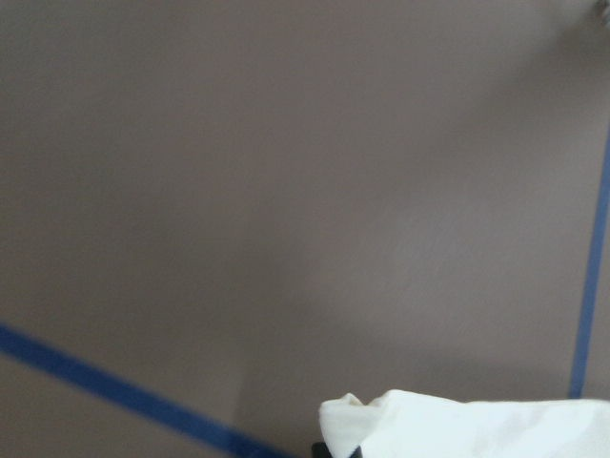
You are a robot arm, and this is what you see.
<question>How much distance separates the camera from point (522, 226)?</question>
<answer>10.7 in</answer>
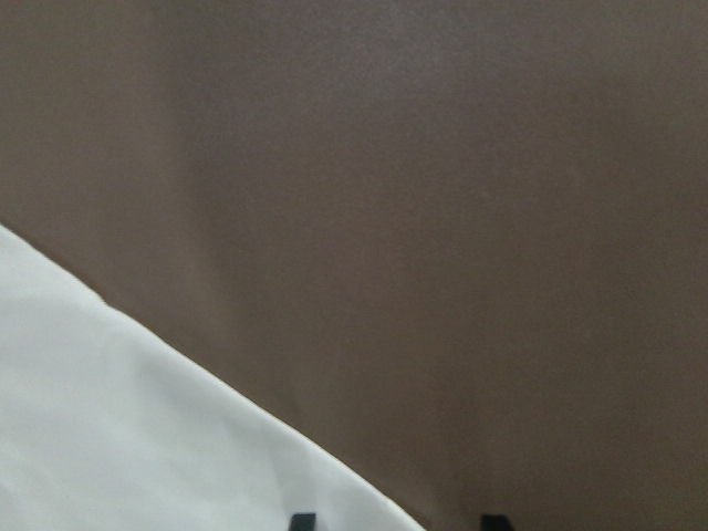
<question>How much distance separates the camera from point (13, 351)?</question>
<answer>6.6 in</answer>
